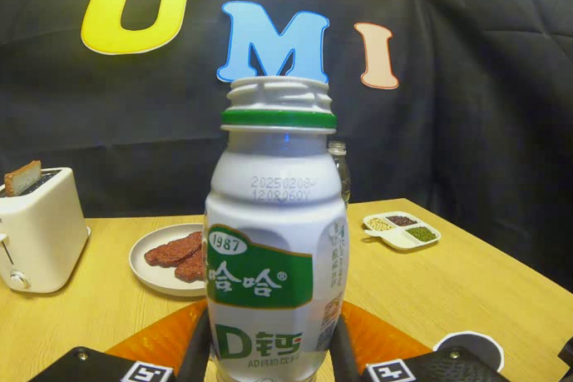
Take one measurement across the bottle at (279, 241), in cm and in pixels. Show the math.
Real span ≈ 4.7 cm
Endpoints: (206, 246), (348, 238)
Span in pixels = √((348 - 206)² + (246 - 238)²) = 142 px
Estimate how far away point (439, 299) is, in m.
0.341
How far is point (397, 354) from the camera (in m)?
0.080
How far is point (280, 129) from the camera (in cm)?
7.7
